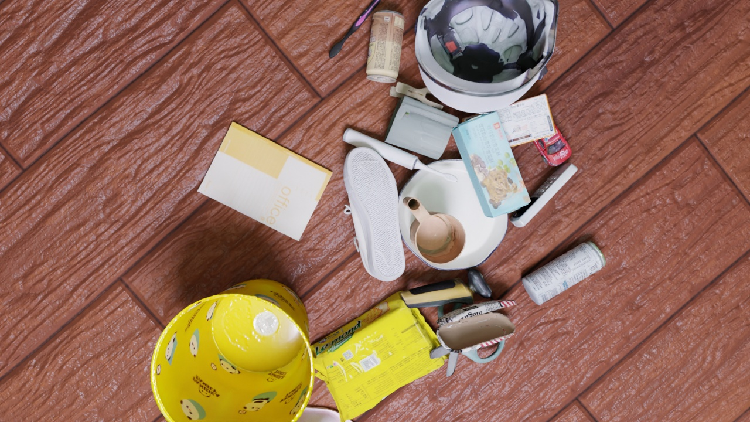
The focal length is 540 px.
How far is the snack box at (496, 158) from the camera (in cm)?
94.2
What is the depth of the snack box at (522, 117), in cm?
97.1
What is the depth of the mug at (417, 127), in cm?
94.3
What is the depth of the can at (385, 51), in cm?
96.1
